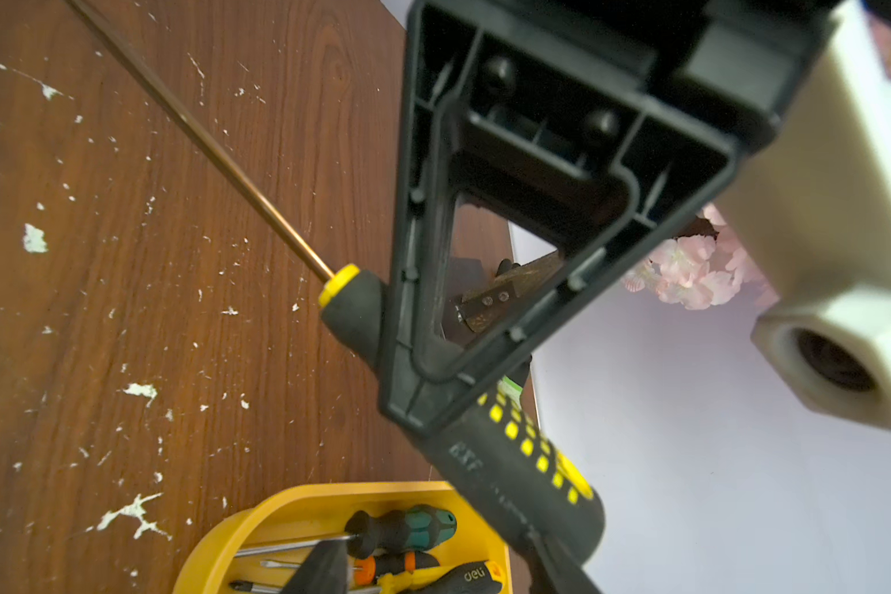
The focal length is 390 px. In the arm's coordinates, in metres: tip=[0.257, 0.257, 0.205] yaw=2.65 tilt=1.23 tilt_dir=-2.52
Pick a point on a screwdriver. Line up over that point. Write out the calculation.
Screwdriver: at (510, 472)
Going straight down, the gripper lands at: (424, 561)
Error right in the image ≈ 0.006 m
Error up in the image ≈ 0.018 m
Image right, in the arm's axes = (cos(yaw), sin(yaw)) = (cos(2.65), sin(2.65)) = (-0.882, 0.472)
Image up, in the arm's axes = (-sin(yaw), cos(yaw)) = (-0.472, -0.882)
Move = error right × image right + error up × image up = 0.006 × (-0.882, 0.472) + 0.018 × (-0.472, -0.882) = (-0.014, -0.013) m
New position = tip + move = (0.257, 0.257) + (-0.014, -0.013) = (0.243, 0.244) m
Length of the move = √((-0.014)² + (-0.013)²) = 0.019 m
Lined up to begin with (within 0.02 m)? 0.019 < 0.02, so yes
